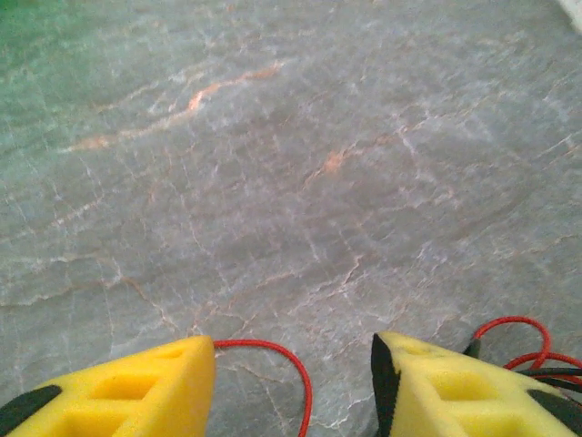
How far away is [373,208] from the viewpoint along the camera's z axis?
0.238m

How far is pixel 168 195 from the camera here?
0.753 ft

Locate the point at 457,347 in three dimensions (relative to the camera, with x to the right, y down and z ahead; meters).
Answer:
(0.097, 0.072, 0.201)

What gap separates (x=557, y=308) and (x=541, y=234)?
1.99 inches

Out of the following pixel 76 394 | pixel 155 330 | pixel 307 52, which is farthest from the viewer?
pixel 307 52

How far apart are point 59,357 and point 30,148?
0.140 m

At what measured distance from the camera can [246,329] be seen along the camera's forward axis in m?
0.196

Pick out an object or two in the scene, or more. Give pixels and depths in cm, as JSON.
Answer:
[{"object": "table", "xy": [273, 137], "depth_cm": 25.9}]

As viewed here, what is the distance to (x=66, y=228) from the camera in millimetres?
213

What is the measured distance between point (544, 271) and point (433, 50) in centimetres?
21.1

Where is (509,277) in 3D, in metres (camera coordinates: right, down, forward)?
(0.141, 0.037, 0.224)

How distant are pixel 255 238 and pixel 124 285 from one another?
0.080m

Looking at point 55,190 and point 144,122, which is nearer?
point 55,190

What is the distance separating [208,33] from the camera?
30.4 centimetres

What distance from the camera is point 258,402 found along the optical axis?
180 mm

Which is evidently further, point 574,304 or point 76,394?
point 574,304

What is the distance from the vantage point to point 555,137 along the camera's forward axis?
28.4 cm

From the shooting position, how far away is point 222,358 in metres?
0.188
